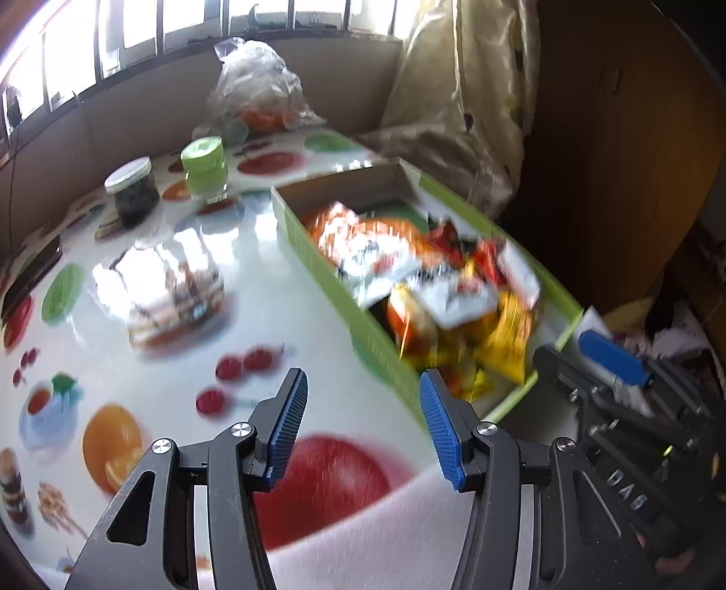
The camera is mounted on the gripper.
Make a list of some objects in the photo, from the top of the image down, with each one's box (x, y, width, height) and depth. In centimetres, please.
- clear plastic bag: [193, 38, 132, 105]; 33.0 cm
- green jar: [181, 136, 47, 67]; 23.9 cm
- green cardboard box: [271, 160, 312, 262]; 28.1 cm
- red snack packet: [424, 219, 39, 49]; 21.2 cm
- clear plastic bag: [94, 229, 131, 120]; 19.2 cm
- red snack packet: [471, 239, 35, 48]; 19.4 cm
- yellow snack packet: [474, 291, 59, 93]; 14.9 cm

